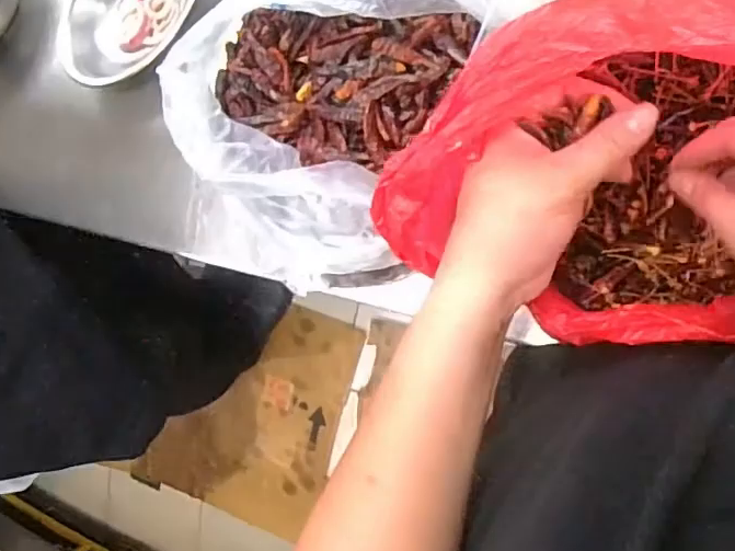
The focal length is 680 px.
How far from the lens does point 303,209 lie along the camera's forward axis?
50.9 cm

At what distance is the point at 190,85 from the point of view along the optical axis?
1.682 feet

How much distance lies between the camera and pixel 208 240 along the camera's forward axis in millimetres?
601

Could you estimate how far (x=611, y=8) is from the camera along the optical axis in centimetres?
33.6

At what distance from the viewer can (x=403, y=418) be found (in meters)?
0.34

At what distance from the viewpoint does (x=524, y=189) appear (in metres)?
0.32

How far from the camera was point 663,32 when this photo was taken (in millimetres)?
318

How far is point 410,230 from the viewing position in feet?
1.21

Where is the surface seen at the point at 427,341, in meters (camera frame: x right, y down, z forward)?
(0.031, 0.033, 0.341)

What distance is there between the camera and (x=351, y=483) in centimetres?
35.2
